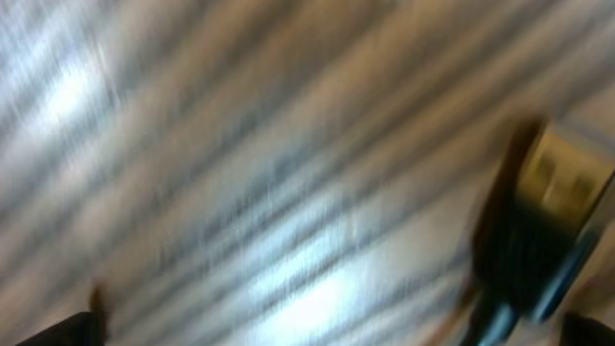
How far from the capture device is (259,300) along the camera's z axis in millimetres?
94

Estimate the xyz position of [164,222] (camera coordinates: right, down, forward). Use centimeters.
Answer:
(-2.5, 0.9, 8.7)

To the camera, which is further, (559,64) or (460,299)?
(460,299)

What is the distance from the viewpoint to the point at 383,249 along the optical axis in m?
0.086

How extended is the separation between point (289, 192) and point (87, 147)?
33mm

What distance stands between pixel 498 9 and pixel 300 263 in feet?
0.177

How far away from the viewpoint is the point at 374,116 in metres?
0.073

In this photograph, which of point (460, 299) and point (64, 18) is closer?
point (64, 18)

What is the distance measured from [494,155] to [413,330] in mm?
41

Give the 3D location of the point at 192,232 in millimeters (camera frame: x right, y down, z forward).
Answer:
(-20, 11, 87)

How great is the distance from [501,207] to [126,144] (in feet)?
0.206

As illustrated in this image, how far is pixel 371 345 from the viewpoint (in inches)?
3.88

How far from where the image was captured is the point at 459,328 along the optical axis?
9.4 centimetres

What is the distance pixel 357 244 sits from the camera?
86 mm

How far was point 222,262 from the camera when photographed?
9.0 cm

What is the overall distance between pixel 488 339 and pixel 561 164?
0.041 m

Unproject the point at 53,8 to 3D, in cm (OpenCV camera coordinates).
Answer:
(-3.6, -2.3, 6.9)

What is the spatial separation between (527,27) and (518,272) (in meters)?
0.039

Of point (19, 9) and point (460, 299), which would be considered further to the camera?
point (460, 299)

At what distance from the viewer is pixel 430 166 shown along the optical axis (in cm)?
7.6

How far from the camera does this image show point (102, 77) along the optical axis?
7.4 centimetres
